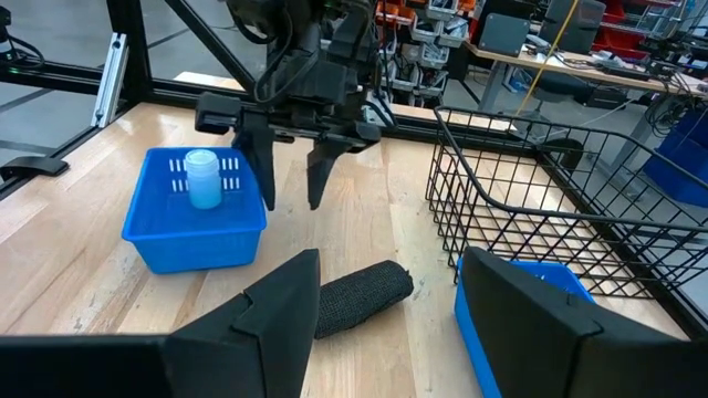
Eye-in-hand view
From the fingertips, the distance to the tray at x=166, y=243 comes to 25 centimeters.
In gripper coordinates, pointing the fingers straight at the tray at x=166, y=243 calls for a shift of 17 centimeters left and 8 centimeters down.
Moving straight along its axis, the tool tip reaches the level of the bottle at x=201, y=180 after 27 centimeters.
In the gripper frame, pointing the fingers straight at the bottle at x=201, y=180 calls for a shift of 18 centimeters left and 6 centimeters down.
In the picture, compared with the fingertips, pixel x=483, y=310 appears lower.
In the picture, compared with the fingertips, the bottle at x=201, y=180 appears higher.
